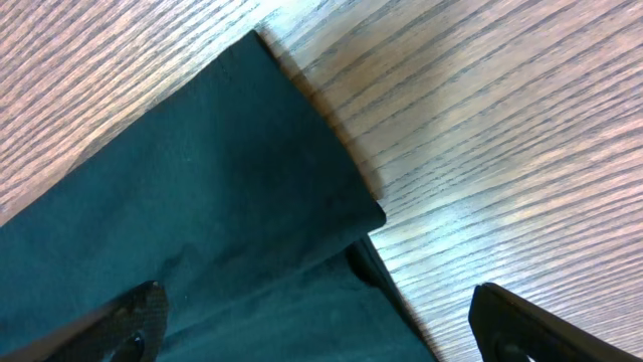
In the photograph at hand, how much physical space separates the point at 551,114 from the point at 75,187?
0.247 meters

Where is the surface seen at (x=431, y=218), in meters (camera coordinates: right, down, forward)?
(0.061, 0.021, 0.177)

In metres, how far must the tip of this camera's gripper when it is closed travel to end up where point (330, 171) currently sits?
0.082

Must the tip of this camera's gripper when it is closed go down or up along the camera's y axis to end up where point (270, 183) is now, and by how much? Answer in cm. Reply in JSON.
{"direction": "up", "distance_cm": 3.3}

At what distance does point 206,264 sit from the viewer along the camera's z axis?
19.2cm

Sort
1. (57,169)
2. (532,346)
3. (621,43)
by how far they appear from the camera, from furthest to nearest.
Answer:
(57,169) > (621,43) > (532,346)

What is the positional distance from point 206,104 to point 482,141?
134 millimetres

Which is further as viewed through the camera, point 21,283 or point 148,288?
point 21,283

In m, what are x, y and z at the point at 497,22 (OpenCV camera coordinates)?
(0.076, -0.066, 0.136)

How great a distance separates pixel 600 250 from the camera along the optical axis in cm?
17.9

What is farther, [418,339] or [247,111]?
[418,339]

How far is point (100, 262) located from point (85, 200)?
0.140ft

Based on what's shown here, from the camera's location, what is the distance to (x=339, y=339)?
8.48 inches

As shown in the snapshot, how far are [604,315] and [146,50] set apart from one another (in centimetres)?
29.5

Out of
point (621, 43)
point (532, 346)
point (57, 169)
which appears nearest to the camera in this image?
point (532, 346)

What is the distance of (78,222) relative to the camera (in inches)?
7.42

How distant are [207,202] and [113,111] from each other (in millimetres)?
65

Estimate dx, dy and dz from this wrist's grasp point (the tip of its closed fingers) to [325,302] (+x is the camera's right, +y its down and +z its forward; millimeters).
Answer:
(4, 41, 107)

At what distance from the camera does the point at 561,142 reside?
6.12 inches

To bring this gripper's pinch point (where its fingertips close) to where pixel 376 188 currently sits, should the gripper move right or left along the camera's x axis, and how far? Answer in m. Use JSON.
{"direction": "right", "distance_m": 0.030}

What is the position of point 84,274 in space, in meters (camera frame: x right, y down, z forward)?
(-0.147, 0.059, 0.203)

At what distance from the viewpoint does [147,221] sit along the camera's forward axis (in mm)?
185

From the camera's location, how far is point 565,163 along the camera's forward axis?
0.523 feet

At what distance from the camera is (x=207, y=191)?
0.573ft

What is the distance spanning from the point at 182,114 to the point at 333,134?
0.243ft

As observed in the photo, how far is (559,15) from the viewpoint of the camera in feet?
0.439
